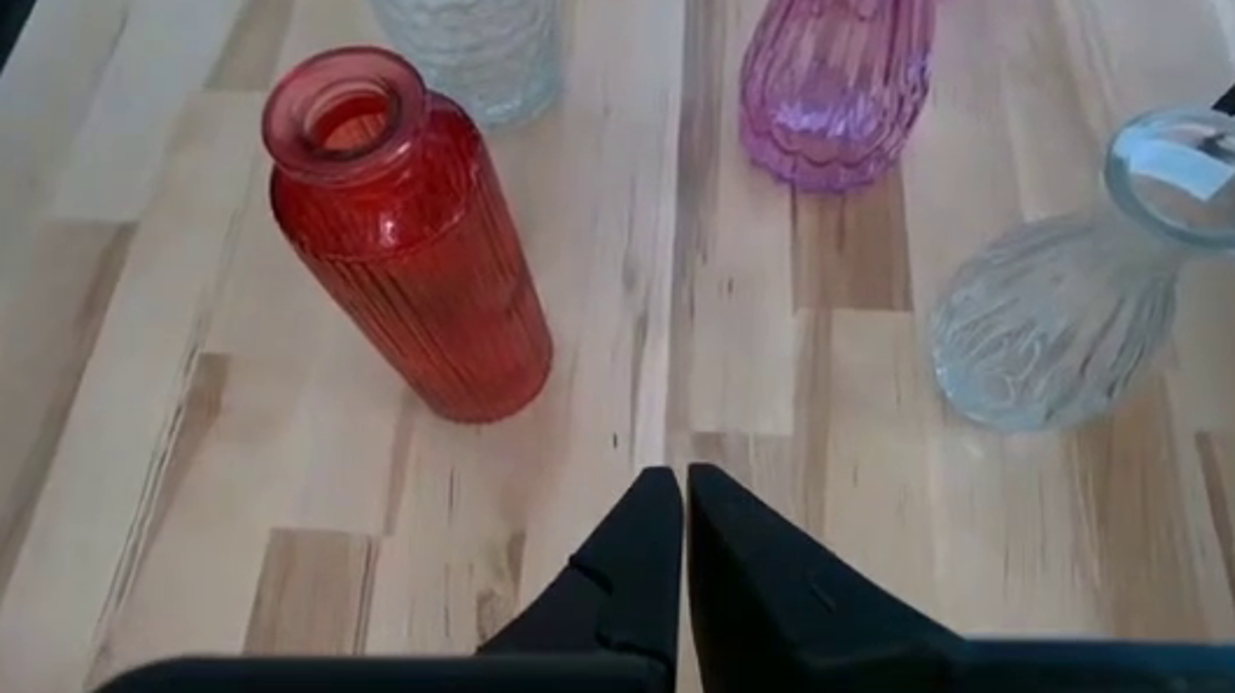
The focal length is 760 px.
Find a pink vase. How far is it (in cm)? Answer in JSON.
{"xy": [834, 85], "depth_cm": 26.0}
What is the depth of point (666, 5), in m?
0.338
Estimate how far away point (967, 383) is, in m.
0.241
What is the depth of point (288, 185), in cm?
16.3
